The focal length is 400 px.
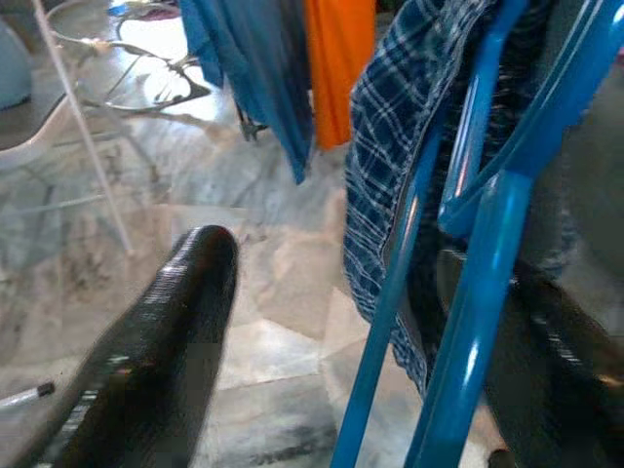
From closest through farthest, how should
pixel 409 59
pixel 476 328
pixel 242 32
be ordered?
1. pixel 476 328
2. pixel 409 59
3. pixel 242 32

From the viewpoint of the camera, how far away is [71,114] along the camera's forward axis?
3.366ft

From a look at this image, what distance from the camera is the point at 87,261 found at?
1.181 meters

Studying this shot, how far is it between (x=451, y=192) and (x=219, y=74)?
0.834 metres

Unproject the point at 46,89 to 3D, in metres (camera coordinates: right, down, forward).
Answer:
(-0.720, -0.387, 1.052)

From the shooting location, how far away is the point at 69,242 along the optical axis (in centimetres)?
124.6

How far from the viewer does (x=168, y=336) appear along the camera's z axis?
0.062 m

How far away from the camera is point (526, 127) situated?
0.082 metres

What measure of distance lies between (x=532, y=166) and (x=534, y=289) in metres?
0.026

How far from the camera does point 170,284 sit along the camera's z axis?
71mm

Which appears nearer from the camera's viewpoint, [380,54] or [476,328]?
[476,328]

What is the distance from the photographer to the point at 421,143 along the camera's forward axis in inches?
6.14

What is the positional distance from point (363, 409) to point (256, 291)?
0.924 m

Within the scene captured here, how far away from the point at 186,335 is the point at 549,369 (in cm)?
6.0

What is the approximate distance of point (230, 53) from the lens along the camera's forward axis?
0.800 meters

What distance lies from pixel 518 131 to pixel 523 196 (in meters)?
0.015

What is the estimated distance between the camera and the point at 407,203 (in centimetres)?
15.4

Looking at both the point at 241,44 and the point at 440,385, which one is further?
the point at 241,44

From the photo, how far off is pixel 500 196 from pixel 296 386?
870mm

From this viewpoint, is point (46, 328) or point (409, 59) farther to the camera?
point (46, 328)

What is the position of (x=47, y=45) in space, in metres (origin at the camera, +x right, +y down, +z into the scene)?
(-0.660, -0.463, 0.968)

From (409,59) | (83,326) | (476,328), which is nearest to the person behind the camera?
(476,328)

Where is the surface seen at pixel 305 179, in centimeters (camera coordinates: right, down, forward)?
(-3.6, -17.5, 128.1)
